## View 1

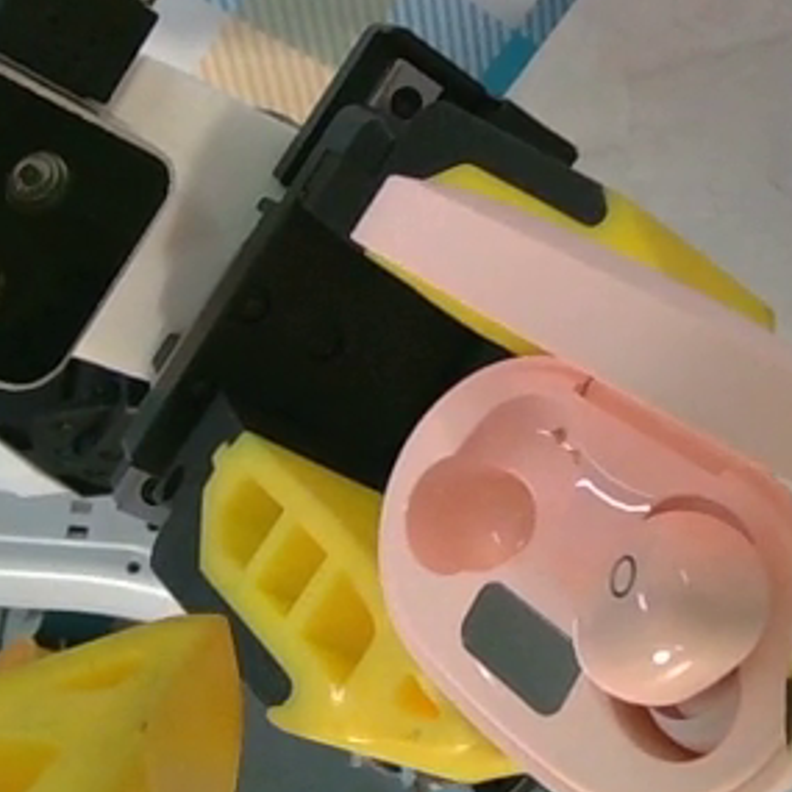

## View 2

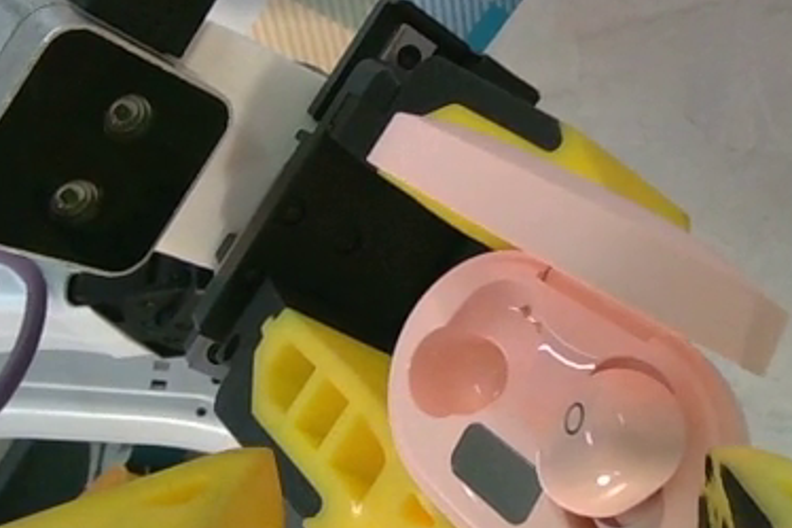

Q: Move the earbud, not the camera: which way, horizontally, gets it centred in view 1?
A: left
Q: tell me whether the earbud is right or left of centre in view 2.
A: right
